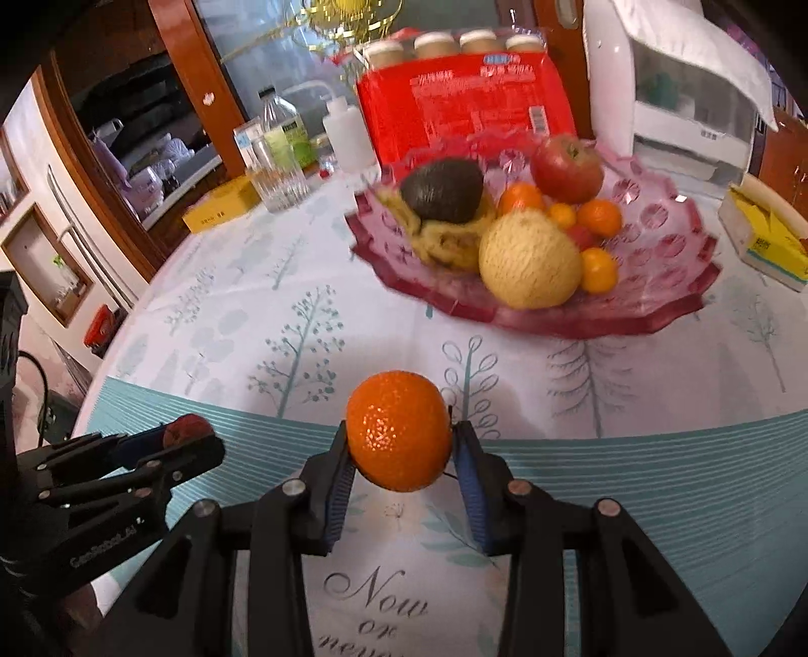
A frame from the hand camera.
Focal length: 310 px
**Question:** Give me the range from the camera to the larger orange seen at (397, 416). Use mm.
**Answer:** Maybe 95mm.

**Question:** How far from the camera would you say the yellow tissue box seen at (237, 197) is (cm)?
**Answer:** It's 44cm away.

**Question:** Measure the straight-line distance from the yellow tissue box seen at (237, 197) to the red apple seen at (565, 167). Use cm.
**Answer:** I get 50cm.

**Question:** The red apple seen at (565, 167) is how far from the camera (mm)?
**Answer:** The camera is 189mm from the red apple seen at (565, 167).

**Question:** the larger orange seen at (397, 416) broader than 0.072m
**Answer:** No.

